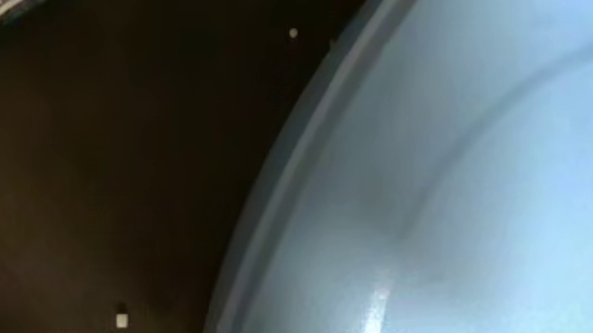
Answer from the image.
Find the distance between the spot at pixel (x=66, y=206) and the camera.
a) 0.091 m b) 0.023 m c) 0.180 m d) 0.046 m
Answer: a) 0.091 m
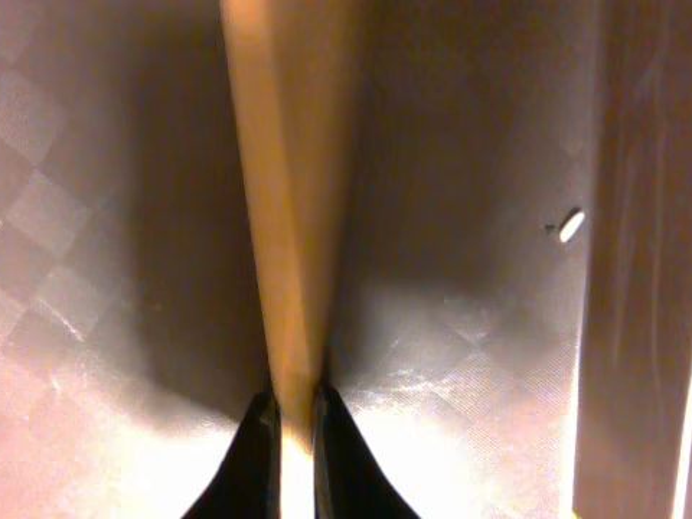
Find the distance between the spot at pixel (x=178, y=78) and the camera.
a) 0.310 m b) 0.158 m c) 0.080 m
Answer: c) 0.080 m
